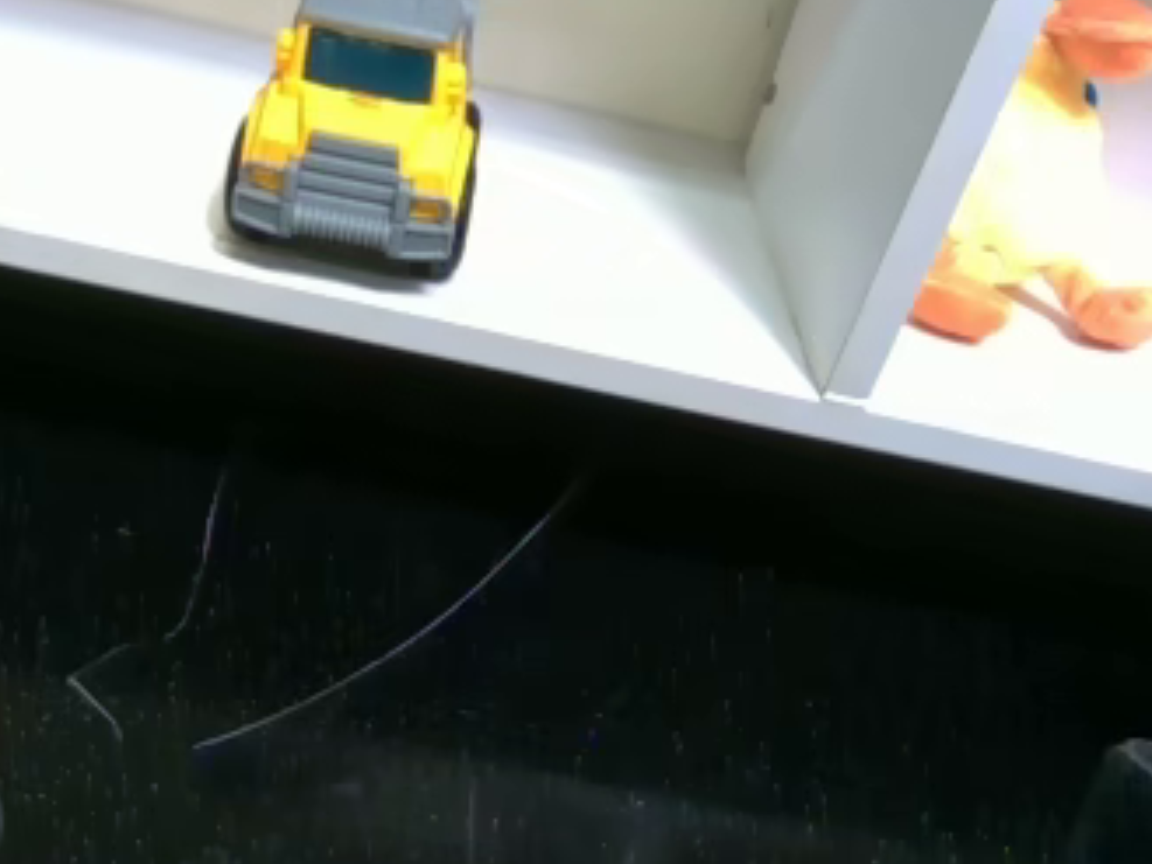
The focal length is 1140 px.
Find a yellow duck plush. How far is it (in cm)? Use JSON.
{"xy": [1027, 229], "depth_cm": 35.1}
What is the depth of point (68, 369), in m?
0.399
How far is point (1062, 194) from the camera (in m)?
0.351
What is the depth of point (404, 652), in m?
0.321
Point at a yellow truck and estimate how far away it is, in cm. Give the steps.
Location: (358, 134)
Edges: (270, 77), (478, 123)
Span in the image = √((478 − 270)² + (123 − 77)²) = 213 px
Actual span ≈ 5.4 cm
Depth = focal length × actual span ÷ span in the image = 1140 × 5.4 ÷ 213 = 28.9 cm
